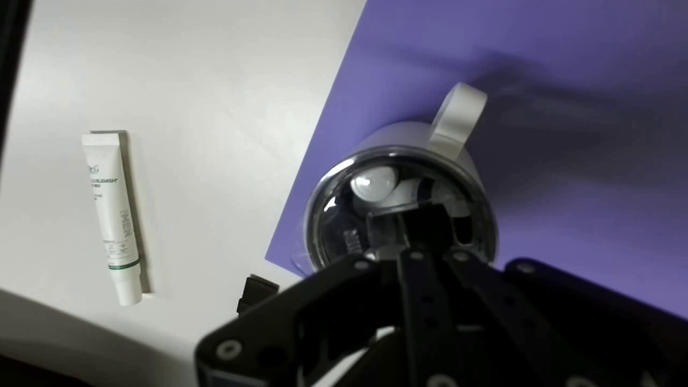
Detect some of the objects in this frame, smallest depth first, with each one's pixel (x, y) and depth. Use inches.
- white mug: [437, 147]; 6.6 in
- clear plastic lid: [372, 210]; 7.3 in
- purple paper sheet: [578, 148]; 9.4 in
- white cream tube: [102, 151]; 12.0 in

